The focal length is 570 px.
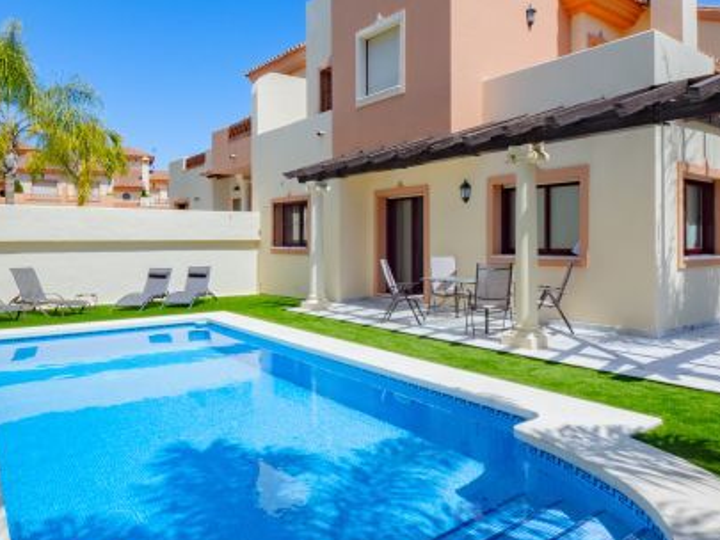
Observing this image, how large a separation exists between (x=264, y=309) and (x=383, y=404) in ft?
28.8

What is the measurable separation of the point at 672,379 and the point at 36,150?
31364 mm

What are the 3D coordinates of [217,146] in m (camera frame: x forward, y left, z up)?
(26.63, 6.56, 5.75)

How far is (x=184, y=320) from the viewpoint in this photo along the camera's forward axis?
14831 millimetres

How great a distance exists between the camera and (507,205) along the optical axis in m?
13.3

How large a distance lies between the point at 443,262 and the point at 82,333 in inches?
332

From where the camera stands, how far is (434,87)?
13692 mm

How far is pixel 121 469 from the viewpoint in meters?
6.08

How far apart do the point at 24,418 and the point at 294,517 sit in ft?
16.0

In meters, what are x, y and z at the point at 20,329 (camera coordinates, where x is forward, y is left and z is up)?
(13.01, 7.56, -1.31)

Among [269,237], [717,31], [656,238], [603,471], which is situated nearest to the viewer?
[603,471]

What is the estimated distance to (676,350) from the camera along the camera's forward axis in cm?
953

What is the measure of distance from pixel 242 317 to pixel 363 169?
4883 mm

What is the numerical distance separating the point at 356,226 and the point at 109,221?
7735 mm

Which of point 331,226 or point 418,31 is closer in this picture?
point 418,31

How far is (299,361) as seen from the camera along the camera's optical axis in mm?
10792

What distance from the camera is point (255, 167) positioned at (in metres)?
21.3

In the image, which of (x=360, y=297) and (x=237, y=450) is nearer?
(x=237, y=450)

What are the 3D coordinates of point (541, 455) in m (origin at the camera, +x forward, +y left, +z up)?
(5.63, -1.78, -1.81)

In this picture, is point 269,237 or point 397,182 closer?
point 397,182

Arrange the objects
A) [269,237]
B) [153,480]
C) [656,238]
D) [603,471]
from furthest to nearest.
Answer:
[269,237]
[656,238]
[153,480]
[603,471]

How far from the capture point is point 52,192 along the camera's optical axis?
172 feet

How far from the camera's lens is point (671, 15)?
1235cm
